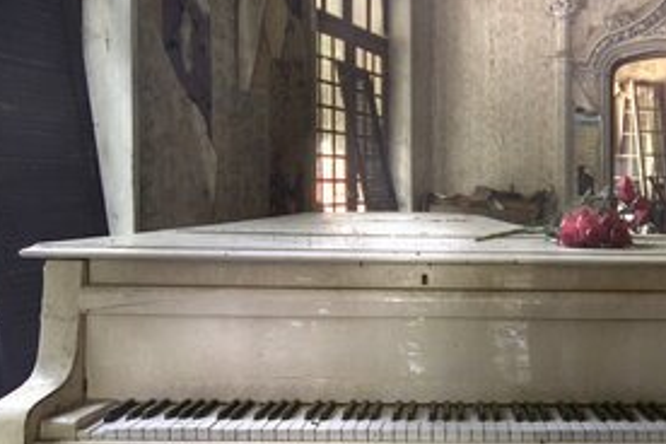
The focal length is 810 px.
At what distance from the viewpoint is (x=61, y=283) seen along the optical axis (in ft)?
6.77

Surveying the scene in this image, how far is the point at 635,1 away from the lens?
796 centimetres

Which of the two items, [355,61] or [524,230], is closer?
[524,230]

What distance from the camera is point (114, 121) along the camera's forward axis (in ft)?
15.0

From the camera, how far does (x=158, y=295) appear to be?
2.03m

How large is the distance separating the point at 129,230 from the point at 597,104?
5.32m

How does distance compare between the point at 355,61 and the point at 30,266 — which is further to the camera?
the point at 355,61

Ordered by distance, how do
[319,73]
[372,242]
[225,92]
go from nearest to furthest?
[372,242] < [225,92] < [319,73]

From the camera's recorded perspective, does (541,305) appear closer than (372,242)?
Yes

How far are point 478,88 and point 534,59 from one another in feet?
2.15

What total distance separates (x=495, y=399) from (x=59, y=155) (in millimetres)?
3105

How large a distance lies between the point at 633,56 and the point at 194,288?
7099 millimetres

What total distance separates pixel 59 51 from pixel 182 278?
9.16 ft

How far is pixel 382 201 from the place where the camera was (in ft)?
26.7

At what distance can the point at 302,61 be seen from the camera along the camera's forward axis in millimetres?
6174

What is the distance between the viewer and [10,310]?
3.93m

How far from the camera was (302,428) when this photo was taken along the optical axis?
1753 mm

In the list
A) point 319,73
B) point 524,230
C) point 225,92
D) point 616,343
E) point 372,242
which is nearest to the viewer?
point 616,343

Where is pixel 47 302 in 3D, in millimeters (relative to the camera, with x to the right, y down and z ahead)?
(-658, 197, 2041)

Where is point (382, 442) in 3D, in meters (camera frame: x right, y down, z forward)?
(0.11, 0.47, 1.71)

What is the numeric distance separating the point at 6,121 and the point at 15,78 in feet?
0.79

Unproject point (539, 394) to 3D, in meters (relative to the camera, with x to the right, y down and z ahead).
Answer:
(0.49, 0.41, 1.87)

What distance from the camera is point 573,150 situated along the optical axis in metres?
8.19
